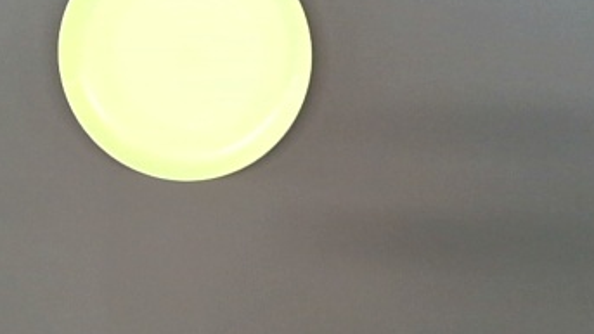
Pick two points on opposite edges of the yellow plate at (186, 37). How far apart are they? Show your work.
True size ≈ 18.6 cm
Opposite edges: (59, 54), (310, 54)
Apparent size = 310 − 59 = 251 px
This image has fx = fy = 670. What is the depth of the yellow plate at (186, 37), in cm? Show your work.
Distance = focal length × true size / apparent size = 670 × 18.6 / 251 = 49.6 cm
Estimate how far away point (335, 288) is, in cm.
55.8
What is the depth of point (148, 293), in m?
0.566
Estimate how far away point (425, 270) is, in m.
0.551
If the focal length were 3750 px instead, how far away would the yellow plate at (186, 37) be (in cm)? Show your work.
Distance = focal length × true size / apparent size = 3750 × 18.6 / 251 = 277.9 cm
